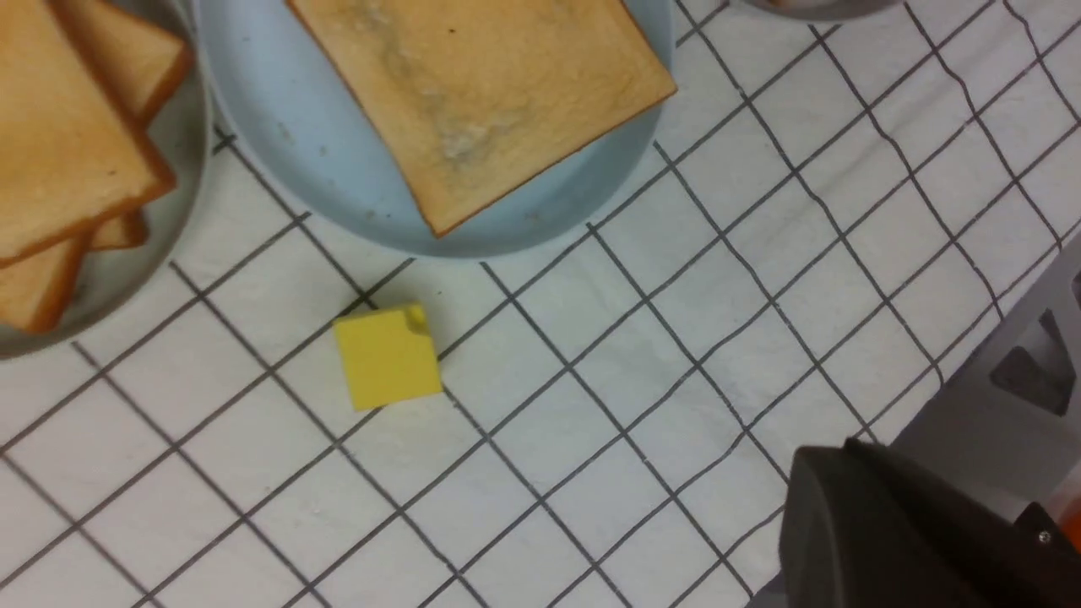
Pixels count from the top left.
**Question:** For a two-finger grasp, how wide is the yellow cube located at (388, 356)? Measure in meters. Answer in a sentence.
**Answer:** To fit around the yellow cube located at (388, 356), the fingers should spread 0.035m.

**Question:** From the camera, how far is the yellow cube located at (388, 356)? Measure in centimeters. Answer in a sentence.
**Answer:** The range from the camera to the yellow cube located at (388, 356) is 29.4cm.

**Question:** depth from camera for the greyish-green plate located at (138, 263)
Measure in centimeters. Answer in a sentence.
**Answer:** Measured from the camera, the greyish-green plate located at (138, 263) is 29.9cm away.

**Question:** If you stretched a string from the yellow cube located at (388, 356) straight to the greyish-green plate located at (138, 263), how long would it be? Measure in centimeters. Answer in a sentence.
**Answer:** Measured point to point, the yellow cube located at (388, 356) and the greyish-green plate located at (138, 263) are 10.4cm apart.

